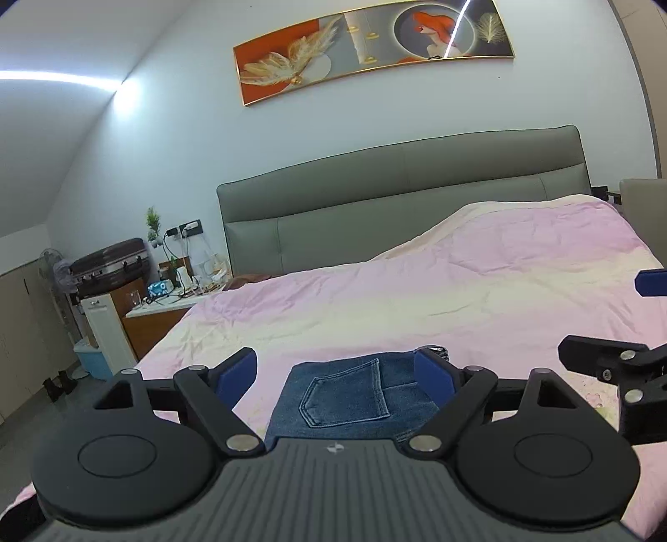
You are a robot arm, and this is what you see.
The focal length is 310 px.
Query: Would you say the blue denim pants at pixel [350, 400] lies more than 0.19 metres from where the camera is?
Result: yep
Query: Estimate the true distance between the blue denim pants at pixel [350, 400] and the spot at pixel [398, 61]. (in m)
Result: approx. 1.49 metres
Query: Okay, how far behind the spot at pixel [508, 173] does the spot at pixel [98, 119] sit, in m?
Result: approx. 0.28 metres
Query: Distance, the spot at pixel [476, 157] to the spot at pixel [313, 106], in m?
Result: approx. 0.82 metres
